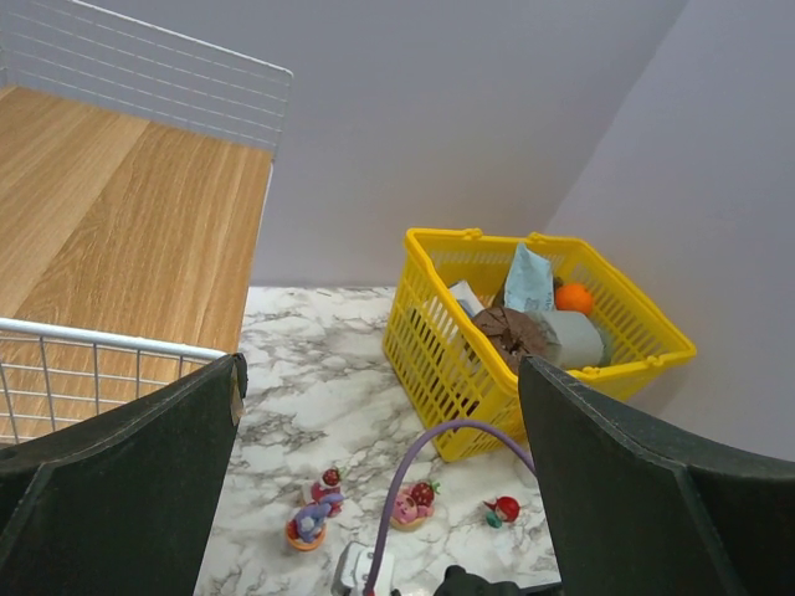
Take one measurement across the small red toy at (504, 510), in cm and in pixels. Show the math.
Physical span ≈ 5.0 cm
Edge pixels: (486, 517), (518, 505)
Apparent span = √((518 - 486)² + (517 - 505)²) = 34 px
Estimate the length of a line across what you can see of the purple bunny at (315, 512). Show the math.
Physical span ≈ 6.2 cm
Edge pixels: (299, 536), (328, 494)
Apparent span = √((328 - 299)² + (536 - 494)²) = 51 px
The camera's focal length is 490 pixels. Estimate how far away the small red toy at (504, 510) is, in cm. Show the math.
Distance from the camera = focal length · physical span / apparent span = 490 · 5.0 / 34 = 72.1 cm
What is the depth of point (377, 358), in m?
0.88
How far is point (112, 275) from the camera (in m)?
0.25
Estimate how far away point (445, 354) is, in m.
0.72
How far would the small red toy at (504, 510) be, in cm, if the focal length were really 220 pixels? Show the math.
Distance from the camera = focal length · physical span / apparent span = 220 · 5.0 / 34 = 32.4 cm
